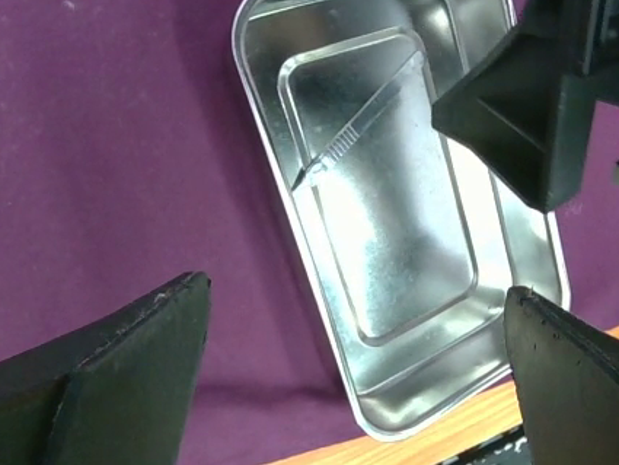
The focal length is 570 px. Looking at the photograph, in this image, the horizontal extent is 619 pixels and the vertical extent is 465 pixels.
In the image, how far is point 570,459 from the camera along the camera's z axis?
97mm

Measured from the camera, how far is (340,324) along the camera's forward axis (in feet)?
1.089

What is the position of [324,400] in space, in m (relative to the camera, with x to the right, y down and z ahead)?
(0.009, 0.095, 0.326)

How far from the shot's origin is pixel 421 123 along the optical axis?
33.5cm

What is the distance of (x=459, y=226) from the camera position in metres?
0.356

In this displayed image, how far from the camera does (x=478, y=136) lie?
0.224 meters

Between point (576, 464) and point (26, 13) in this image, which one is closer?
point (576, 464)

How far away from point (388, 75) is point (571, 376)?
25.3 cm

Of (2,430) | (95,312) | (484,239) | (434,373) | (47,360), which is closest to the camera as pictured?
(2,430)

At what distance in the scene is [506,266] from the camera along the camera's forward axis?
14.67 inches

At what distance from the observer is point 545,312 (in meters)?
0.114

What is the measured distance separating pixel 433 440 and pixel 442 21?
0.269m

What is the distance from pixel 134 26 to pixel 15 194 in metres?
0.092

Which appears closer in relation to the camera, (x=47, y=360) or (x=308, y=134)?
(x=47, y=360)

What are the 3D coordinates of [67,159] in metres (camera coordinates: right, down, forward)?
(-0.108, -0.033, 0.264)

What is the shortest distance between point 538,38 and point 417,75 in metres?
0.154

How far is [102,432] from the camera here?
0.093 meters

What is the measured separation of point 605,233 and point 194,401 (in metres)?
0.312

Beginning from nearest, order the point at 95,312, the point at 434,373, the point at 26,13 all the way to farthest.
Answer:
the point at 26,13
the point at 95,312
the point at 434,373

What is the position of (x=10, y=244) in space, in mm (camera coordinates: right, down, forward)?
(-131, 5, 260)

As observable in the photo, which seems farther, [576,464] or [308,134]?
[308,134]

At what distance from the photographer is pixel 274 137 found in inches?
11.87
